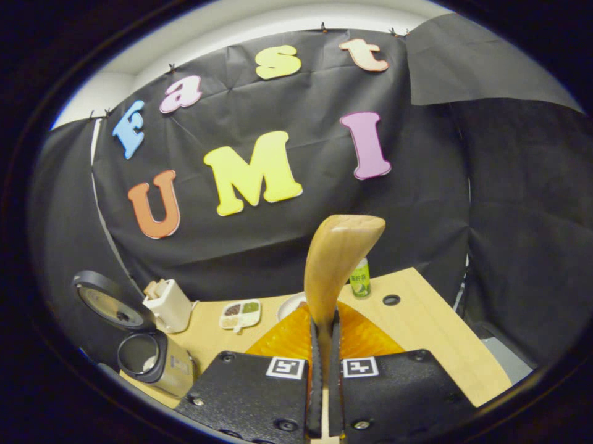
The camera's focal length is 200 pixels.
Input: At what distance from the camera does the surface at (198, 131) appear?
A) 42 cm
B) 116 cm
C) 70 cm
D) 193 cm
Output: C
Input: Tell me if the surface at (273, 217) is beyond 43 cm from the camera.
A) No
B) Yes
Output: B
Input: Tell me which of the surface at (401, 274) and the surface at (427, 287) is more distant from the lens.
A) the surface at (401, 274)
B) the surface at (427, 287)
Output: A
